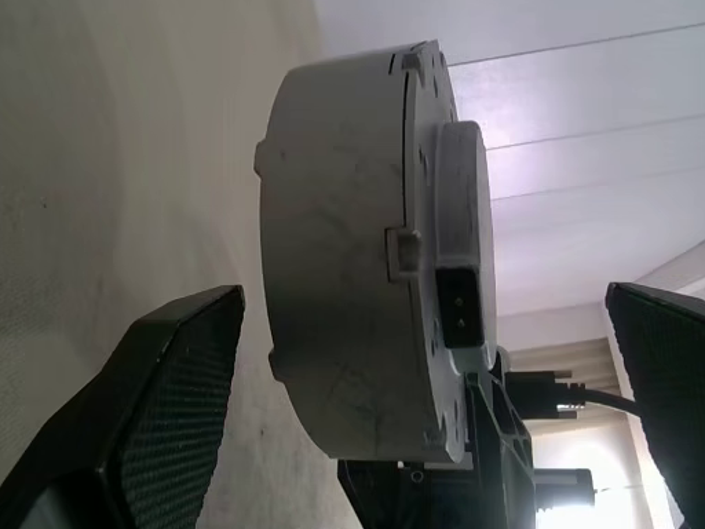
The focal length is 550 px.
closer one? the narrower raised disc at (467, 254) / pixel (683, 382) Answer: It's pixel (683, 382).
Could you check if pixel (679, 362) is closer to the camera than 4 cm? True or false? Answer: false
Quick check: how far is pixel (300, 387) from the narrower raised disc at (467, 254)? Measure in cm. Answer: My estimate is 3.9 cm.
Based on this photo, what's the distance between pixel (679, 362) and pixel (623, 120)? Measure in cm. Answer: approx 86.1 cm
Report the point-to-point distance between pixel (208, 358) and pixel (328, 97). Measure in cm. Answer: Close to 5.1 cm.
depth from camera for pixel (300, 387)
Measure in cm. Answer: Its depth is about 10.1 cm.
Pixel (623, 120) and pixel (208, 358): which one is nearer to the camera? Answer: Pixel (208, 358) is closer.
